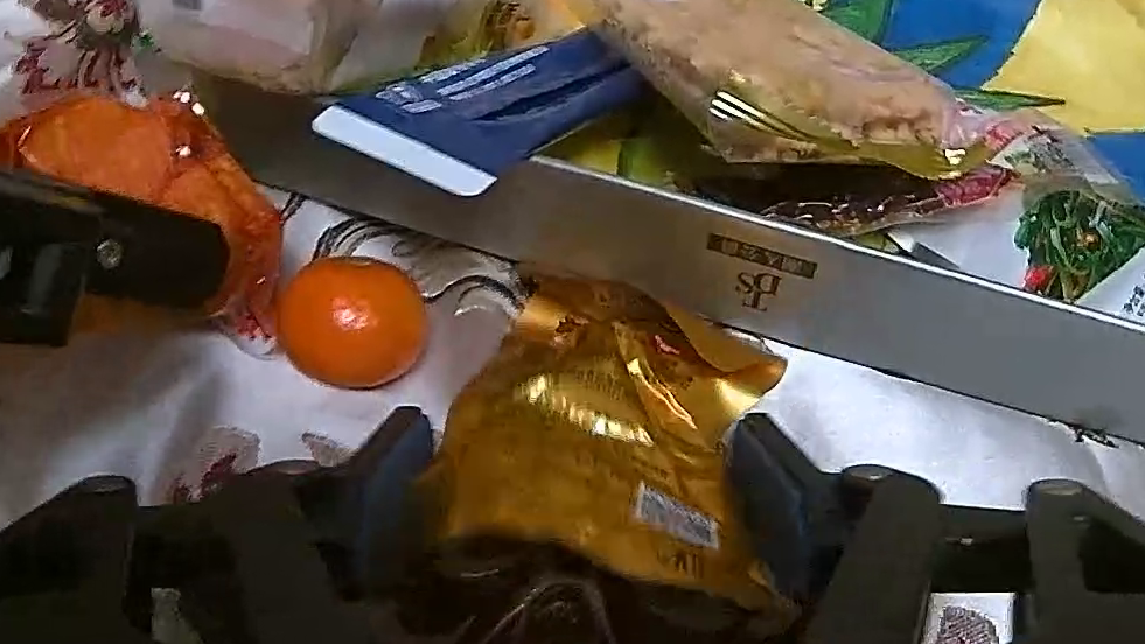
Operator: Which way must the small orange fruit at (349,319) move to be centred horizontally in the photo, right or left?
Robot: right
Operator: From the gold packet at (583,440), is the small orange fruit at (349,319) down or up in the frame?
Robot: up
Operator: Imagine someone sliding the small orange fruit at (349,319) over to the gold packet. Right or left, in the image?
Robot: right
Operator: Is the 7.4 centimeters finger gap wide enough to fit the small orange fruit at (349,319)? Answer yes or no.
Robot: yes
